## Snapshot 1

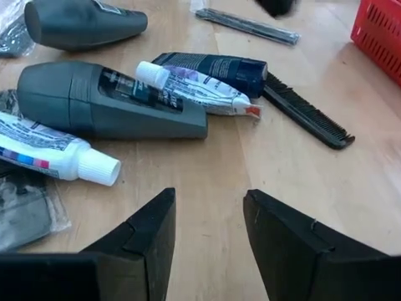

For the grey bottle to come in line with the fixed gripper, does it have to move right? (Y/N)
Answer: Y.
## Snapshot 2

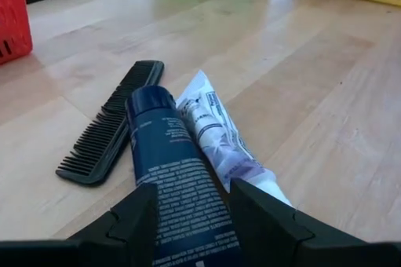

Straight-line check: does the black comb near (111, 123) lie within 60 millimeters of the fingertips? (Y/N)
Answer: N.
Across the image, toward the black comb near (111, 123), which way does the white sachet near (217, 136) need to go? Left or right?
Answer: Left.
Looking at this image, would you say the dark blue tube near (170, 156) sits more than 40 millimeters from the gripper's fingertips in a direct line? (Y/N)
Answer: N.
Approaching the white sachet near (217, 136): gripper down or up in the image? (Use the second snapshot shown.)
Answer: Up.
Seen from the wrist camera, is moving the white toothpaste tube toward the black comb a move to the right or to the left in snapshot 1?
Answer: Right.
